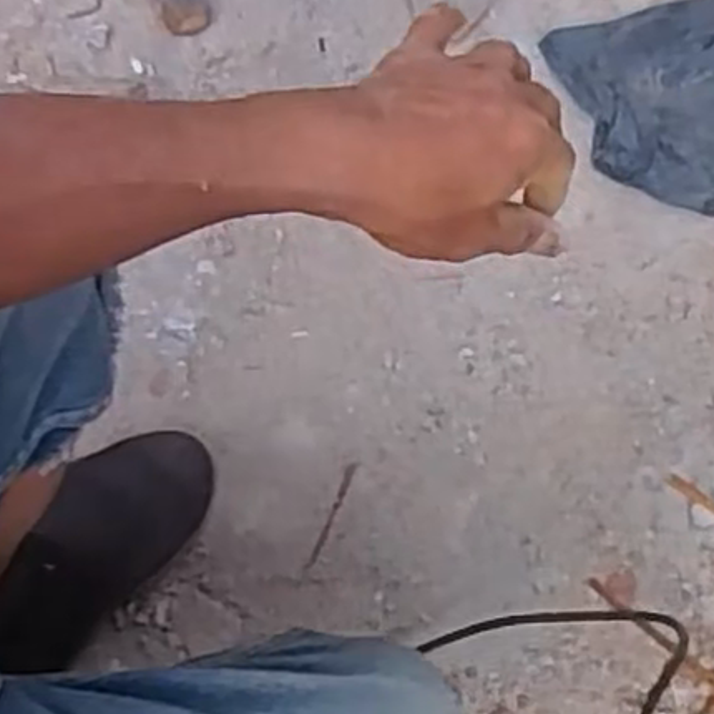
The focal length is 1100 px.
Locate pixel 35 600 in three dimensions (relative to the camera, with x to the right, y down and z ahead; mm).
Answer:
(-204, 153, 716)

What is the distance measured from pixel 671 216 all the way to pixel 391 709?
50.9cm

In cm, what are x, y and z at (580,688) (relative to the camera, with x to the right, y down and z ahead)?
(15.5, 22.9, 78.4)

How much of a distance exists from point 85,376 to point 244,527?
0.34 meters

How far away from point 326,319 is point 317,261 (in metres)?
0.06

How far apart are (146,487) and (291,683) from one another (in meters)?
0.28

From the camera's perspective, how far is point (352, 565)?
31.79 inches

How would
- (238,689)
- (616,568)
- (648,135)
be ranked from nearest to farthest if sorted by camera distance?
(238,689) → (616,568) → (648,135)

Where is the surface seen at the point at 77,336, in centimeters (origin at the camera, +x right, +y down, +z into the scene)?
(-12.1, -1.0, 47.9)

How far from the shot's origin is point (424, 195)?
16.02 inches

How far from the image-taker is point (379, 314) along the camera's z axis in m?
0.88

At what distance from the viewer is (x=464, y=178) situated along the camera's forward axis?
413 mm

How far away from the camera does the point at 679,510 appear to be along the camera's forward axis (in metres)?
0.81

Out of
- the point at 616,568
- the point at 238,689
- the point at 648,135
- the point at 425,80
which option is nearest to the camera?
the point at 425,80

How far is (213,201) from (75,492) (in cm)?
43.3

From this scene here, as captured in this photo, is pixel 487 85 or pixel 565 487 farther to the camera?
pixel 565 487

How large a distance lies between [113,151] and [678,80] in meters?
0.68

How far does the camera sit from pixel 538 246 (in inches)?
19.04

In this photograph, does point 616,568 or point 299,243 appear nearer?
point 616,568

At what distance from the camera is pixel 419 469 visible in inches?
32.57

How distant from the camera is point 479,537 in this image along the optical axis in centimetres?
81.2

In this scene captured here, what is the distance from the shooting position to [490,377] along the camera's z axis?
85.0cm
